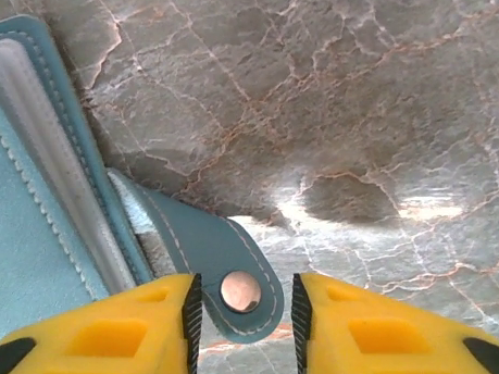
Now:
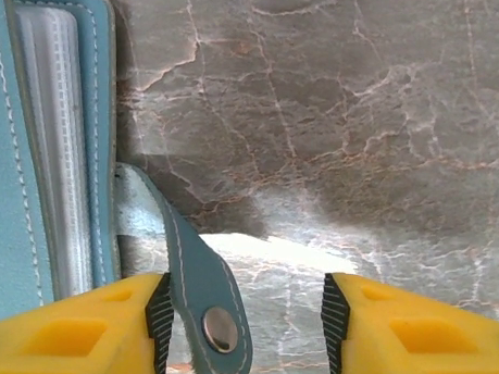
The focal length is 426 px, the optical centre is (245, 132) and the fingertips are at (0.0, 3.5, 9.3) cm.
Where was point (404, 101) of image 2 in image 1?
[333, 1]
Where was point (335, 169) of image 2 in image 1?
[293, 97]
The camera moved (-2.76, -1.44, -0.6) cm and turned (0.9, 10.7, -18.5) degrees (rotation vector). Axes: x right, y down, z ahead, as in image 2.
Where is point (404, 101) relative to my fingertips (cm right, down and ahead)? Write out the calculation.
Match in image 1: (333, 1)
Lens distortion: small
Corrected for the turn = (333, 1) rotated by (-0.9, -10.7, 18.5) degrees = (288, 33)
Parallax in x = 288 - 404 = -116 px
Pixels from centre = 288 - 245 = 43 px
Depth = (focal length × move right - pixels from centre × move ahead) / parallax = (426 × (-2.76) - 43 × (-0.6)) / (-116) = (-1175.76 - (-25.8)) / (-116) = -1149.96 / (-116) = 9.9 cm
Right of the camera = (x - centre x) × depth / focal length = (404 - 245) × 9.9 / 426 = 3.7 cm
Down from the camera = (y - centre y) × depth / focal length = (101 - 132) × 9.9 / 426 = -0.7 cm
From the fingertips = (right, down, depth) - fingertips = (3.7, -0.7, 9.9) - (0.0, 3.5, 9.3) = (3.7, -4.2, 0.6) cm
Between the fingers? no
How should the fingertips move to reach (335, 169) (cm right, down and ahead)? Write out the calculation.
Match in image 1: (293, 97)
Lens distortion: small
Corrected for the turn = (293, 97) rotated by (-0.9, -10.7, 18.5) degrees = (222, 108)
Parallax in x = 222 - 335 = -113 px
Pixels from centre = 222 - 245 = -23 px
Depth = (focal length × move right - pixels from centre × move ahead) / parallax = (426 × (-2.76) - (-23) × (-0.6)) / (-113) = (-1175.76 - 13.8) / (-113) = -1189.56 / (-113) = 10.5 cm
Right of the camera = (x - centre x) × depth / focal length = (335 - 245) × 10.5 / 426 = 2.2 cm
Down from the camera = (y - centre y) × depth / focal length = (169 - 132) × 10.5 / 426 = 0.9 cm
From the fingertips = (right, down, depth) - fingertips = (2.2, 0.9, 10.5) - (0.0, 3.5, 9.3) = (2.2, -2.6, 1.2) cm
Between the fingers? no
